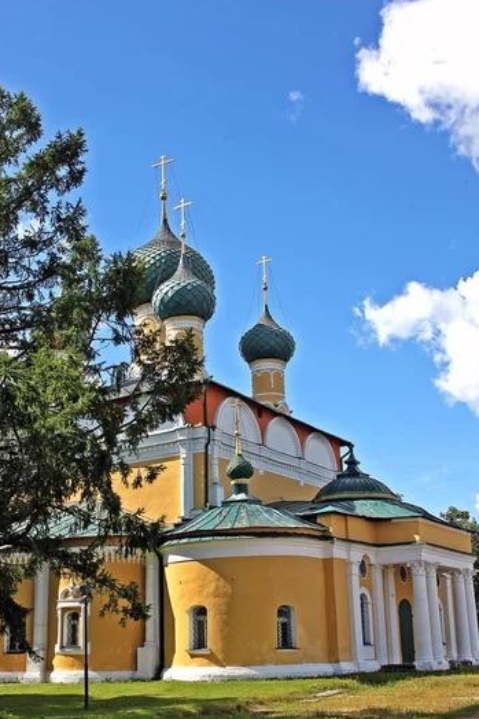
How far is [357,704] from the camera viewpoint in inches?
565

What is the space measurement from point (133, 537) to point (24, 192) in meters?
6.03

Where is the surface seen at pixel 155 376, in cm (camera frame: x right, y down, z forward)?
(-142, 29, 1488)

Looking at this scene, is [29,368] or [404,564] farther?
[404,564]

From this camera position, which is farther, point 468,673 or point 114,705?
point 468,673

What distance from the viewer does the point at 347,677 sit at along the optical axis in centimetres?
2081

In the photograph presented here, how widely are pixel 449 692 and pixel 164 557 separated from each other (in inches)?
334

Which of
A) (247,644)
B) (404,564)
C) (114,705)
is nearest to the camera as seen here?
(114,705)

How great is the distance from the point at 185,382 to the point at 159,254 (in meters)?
16.9

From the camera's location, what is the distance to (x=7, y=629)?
16.2 metres

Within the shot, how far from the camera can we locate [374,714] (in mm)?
12983

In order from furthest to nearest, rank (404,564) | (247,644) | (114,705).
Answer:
(404,564) > (247,644) > (114,705)

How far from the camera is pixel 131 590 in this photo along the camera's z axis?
14366 millimetres

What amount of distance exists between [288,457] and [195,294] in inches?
257

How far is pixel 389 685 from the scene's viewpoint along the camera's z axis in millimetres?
18744

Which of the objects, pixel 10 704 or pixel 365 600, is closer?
pixel 10 704

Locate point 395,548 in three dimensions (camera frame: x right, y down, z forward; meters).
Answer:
(4.40, 5.31, 24.55)

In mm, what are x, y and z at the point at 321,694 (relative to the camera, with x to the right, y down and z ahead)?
(1584, 6457, 16765)

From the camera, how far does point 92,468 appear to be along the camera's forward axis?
1314 centimetres

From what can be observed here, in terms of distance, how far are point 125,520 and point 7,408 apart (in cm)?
303

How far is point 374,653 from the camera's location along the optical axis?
2334 cm

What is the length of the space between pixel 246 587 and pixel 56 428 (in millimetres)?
10010

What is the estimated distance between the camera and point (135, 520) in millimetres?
14287
